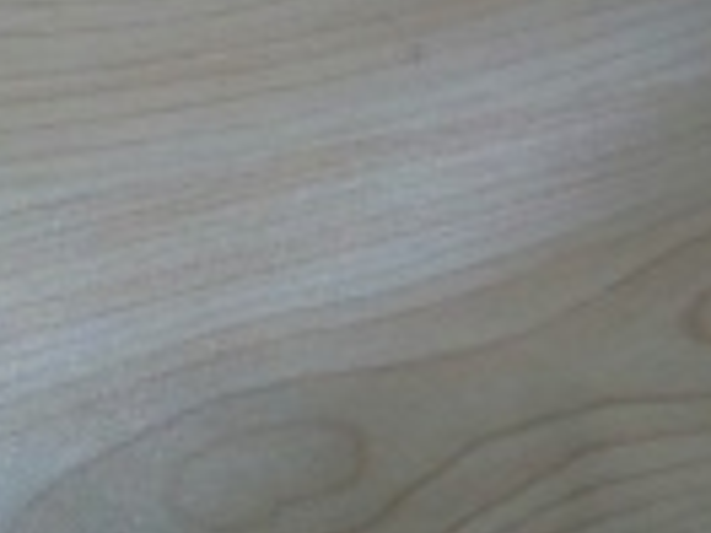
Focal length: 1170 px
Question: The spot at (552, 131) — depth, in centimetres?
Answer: 18.9 centimetres

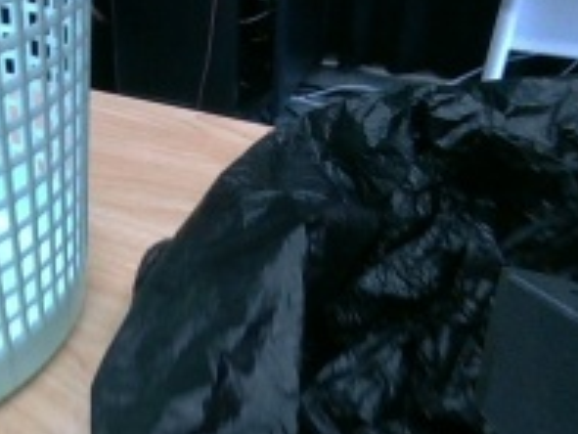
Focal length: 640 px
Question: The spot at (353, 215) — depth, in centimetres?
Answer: 23.0 centimetres

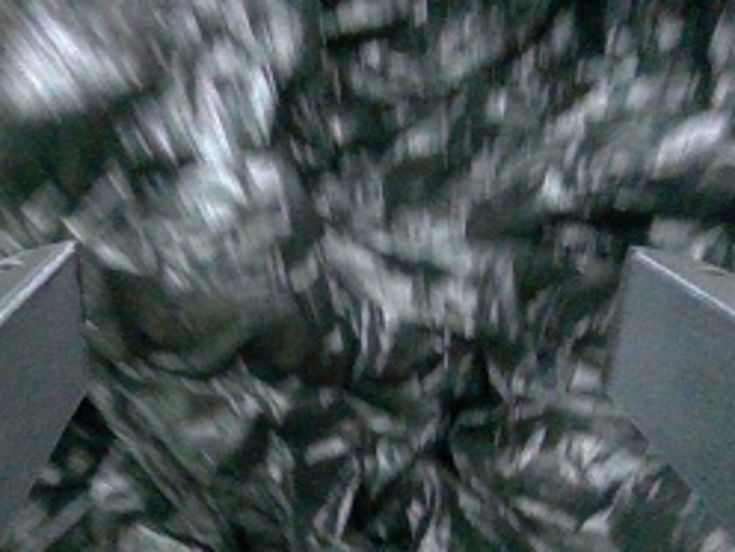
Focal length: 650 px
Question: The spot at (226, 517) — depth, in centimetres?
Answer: 11.3 centimetres

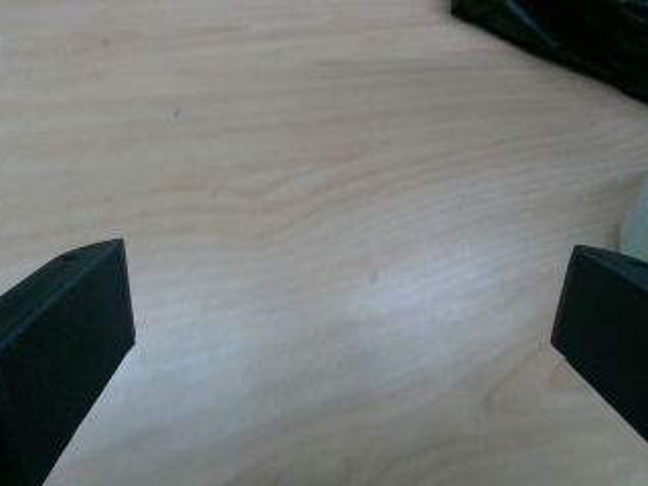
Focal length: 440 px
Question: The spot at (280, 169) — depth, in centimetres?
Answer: 21.8 centimetres

